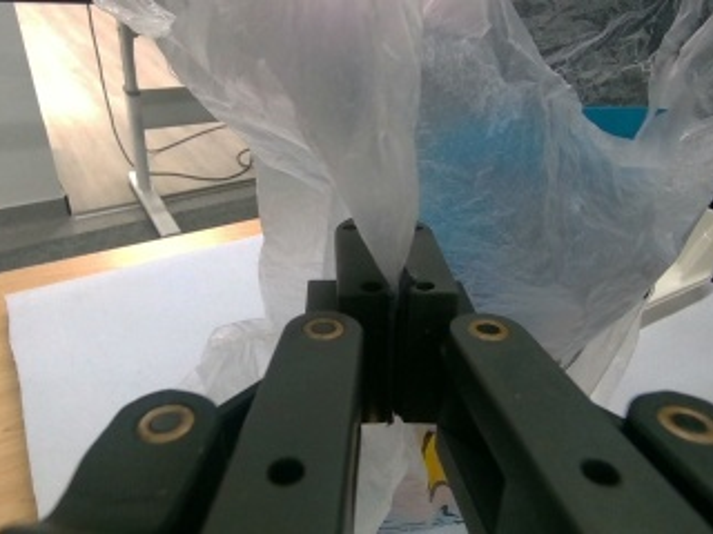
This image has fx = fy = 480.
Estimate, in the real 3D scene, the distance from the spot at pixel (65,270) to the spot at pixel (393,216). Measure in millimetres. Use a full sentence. Taking depth into account, the spot at pixel (65,270) and the spot at pixel (393,216) are 482 millimetres apart.
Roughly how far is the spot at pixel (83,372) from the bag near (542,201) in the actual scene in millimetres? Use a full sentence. The straight-line distance between the spot at pixel (83,372) and the bag near (542,201) is 362 millimetres.
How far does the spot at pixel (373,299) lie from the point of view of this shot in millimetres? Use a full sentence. The range from the camera to the spot at pixel (373,299) is 88 millimetres.
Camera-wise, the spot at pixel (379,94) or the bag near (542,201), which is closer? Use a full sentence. Between the spot at pixel (379,94) and the bag near (542,201), the one closer to the camera is the spot at pixel (379,94).
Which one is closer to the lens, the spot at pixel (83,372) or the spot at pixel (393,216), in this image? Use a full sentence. Comparing how far the spot at pixel (83,372) and the spot at pixel (393,216) are from the camera, the nearer is the spot at pixel (393,216).
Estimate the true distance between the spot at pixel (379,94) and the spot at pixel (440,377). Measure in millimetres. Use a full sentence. The spot at pixel (440,377) lies at a distance from the spot at pixel (379,94) of about 55 millimetres.
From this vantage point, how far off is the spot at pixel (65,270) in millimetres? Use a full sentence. The estimated depth of the spot at pixel (65,270) from the camera is 475 millimetres.
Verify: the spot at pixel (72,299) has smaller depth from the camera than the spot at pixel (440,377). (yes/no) No.
